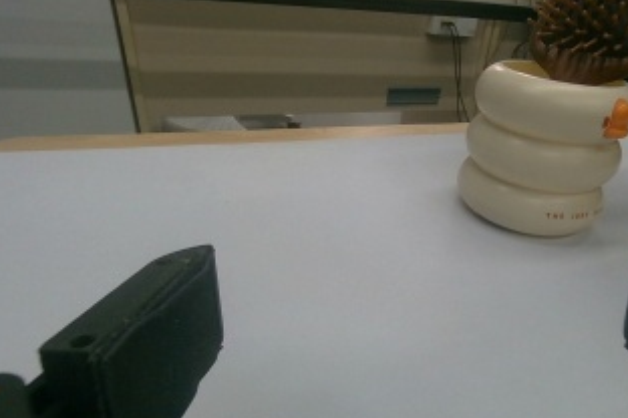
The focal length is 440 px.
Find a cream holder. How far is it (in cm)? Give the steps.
Position in the image: (548, 129)
Opposite edges: (467, 134), (617, 166)
Size in the image = sqrt((617 - 467)^2 + (166 - 134)^2) = 153 px
Physical size ≈ 9.6 cm
Depth = focal length * physical size / size in the image = 440 * 9.6 / 153 = 27.6 cm
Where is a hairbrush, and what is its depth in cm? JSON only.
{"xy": [598, 33], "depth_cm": 26.7}
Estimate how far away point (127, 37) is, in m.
1.158
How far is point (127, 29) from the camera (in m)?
1.148
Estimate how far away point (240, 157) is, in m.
0.363
